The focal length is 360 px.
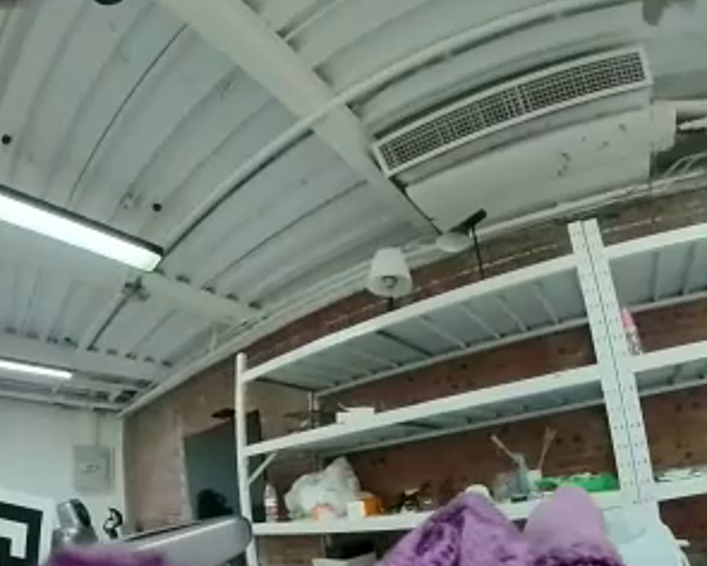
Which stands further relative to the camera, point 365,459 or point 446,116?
point 365,459

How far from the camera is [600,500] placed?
0.758m

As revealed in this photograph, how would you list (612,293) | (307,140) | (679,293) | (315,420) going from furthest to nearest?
(307,140) → (315,420) → (679,293) → (612,293)

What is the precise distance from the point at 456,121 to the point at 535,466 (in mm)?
1725

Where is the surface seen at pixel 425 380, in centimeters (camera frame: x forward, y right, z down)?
(212.4, 40.8, 56.8)

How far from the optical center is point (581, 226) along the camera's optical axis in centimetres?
119.4

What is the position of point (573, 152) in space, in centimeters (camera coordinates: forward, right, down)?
(159.7, 98.2, -70.9)

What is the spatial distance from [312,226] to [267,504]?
5.901ft

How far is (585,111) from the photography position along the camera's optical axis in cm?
148.6

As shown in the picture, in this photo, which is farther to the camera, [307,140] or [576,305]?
[307,140]

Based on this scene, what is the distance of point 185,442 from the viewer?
2.978 m

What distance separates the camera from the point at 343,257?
3.064 m

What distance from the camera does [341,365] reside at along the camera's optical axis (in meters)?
2.139

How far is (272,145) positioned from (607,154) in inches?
62.27

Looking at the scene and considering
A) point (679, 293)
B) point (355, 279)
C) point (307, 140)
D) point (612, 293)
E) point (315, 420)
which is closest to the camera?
point (612, 293)

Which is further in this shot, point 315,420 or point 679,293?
point 315,420

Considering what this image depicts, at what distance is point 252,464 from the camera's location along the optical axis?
7.017 feet

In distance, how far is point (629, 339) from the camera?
95.2 centimetres

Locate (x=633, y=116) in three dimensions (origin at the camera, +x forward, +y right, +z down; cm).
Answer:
(135.8, 114.1, -87.1)

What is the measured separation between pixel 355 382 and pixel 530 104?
1.867 m

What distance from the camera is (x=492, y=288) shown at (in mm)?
1328

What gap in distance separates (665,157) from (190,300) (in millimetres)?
3508

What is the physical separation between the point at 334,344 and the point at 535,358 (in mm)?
1032
